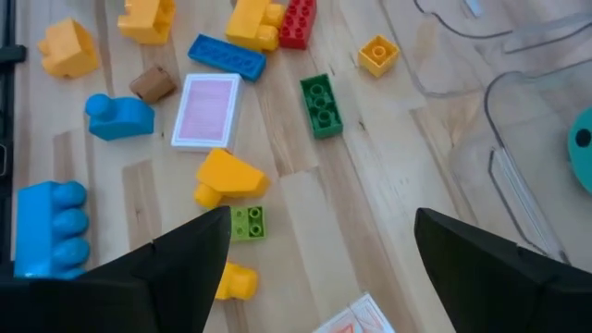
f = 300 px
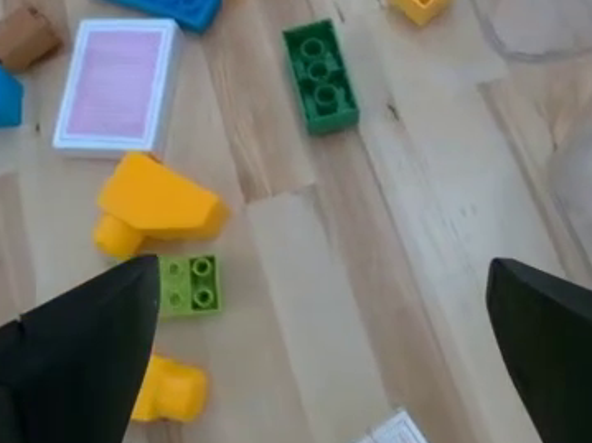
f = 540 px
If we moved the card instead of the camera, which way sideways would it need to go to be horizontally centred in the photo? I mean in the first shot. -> Right.
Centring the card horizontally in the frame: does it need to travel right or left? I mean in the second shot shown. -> Right.
